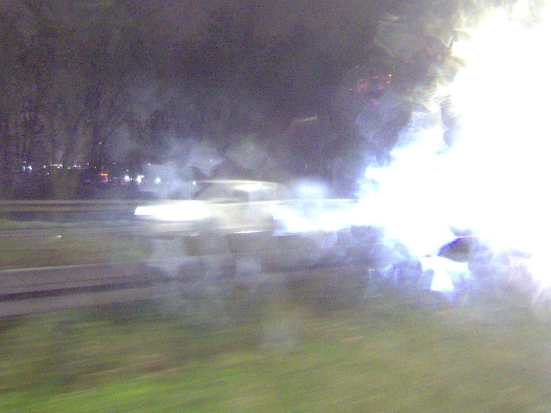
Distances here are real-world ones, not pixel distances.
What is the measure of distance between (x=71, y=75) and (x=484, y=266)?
14329 mm

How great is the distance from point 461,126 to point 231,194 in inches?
1122

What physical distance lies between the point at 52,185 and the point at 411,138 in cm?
2087

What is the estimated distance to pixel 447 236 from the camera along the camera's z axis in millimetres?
5999

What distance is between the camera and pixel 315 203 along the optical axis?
21.7m

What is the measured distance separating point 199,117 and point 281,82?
6.90 meters

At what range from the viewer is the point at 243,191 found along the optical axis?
11.3 metres

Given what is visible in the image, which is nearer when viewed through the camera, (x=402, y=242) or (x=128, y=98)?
(x=402, y=242)

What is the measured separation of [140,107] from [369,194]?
11.2 meters

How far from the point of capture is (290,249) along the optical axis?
4.43 metres

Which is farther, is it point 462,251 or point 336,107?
point 336,107

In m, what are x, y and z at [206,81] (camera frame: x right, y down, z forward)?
(-4.76, -8.28, 32.41)

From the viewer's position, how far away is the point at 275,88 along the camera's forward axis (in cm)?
2841

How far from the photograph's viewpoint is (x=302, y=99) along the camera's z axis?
88.7 ft

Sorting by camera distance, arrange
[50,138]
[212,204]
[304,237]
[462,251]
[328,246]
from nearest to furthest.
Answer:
[328,246]
[304,237]
[462,251]
[212,204]
[50,138]

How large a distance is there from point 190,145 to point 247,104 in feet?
15.4

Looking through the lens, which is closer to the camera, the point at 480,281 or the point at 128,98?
the point at 480,281

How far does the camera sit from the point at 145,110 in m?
17.3

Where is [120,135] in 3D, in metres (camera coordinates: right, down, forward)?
(-6.09, -2.66, 18.18)

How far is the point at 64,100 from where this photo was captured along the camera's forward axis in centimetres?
1697

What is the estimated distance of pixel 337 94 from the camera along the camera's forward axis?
25.2 meters

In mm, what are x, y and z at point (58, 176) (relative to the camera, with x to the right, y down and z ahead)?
(-8269, -1098, 17378)

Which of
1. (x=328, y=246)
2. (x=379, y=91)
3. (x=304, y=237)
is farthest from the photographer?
(x=379, y=91)
